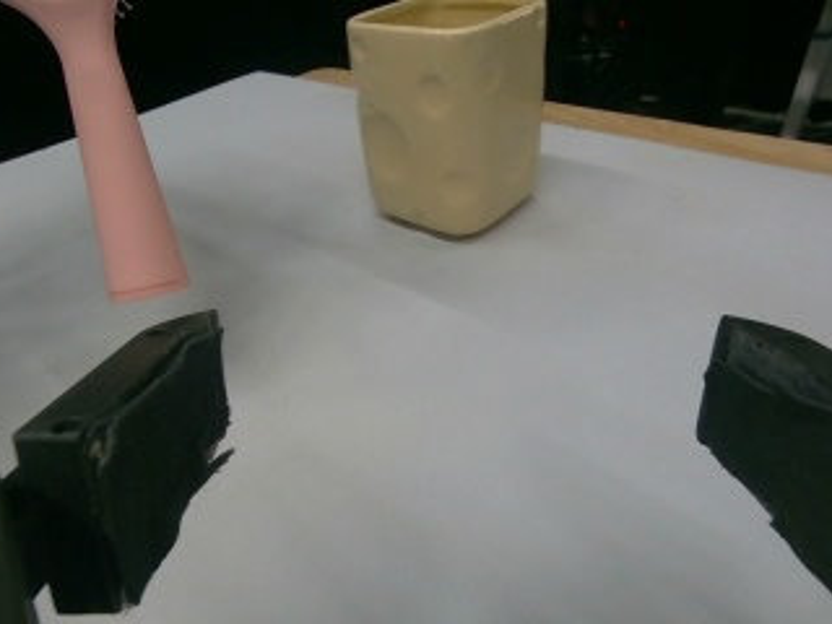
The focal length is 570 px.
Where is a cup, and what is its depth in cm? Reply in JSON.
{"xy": [445, 53], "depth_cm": 25.3}
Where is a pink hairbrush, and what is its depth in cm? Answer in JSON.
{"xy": [144, 261], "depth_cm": 21.1}
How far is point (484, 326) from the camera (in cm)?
26.0
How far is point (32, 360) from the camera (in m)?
0.274
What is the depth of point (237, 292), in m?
0.301
